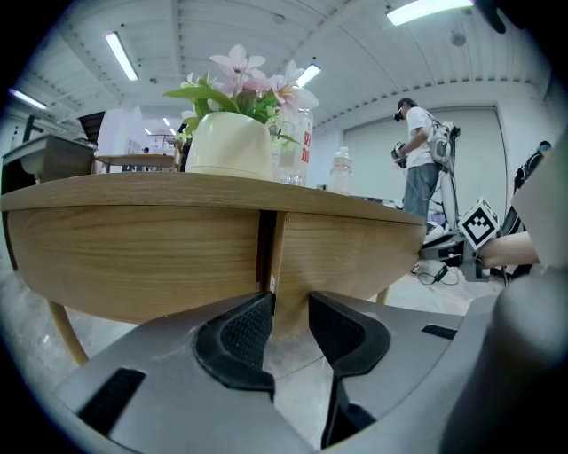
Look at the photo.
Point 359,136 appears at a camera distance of 2.68 m.
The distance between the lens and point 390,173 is 2.22 m.
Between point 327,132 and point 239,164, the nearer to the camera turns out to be point 239,164.
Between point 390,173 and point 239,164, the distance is 3.16 m.
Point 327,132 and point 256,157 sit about 4.28 m from each other.
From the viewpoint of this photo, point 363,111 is 2.27 m away.
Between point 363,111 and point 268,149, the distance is 3.75 m.
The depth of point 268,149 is 0.14 m.
